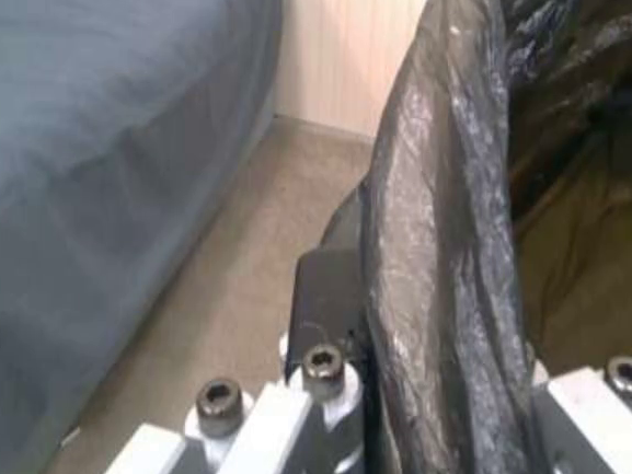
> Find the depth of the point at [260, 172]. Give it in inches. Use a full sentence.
From where the picture was taken, the point at [260, 172] is about 38.5 inches away.
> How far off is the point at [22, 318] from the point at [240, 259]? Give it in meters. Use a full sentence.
The vector from the point at [240, 259] to the point at [22, 318] has a length of 0.435 meters.
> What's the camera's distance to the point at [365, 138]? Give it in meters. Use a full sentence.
The depth of the point at [365, 138] is 1.077 meters.
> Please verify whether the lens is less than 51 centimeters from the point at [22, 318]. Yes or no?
Yes.
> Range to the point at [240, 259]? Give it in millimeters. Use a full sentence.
The point at [240, 259] appears at a camera distance of 818 millimeters.
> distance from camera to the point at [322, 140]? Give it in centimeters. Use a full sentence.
Along the camera's viewing axis, the point at [322, 140] is 106.4 centimeters out.
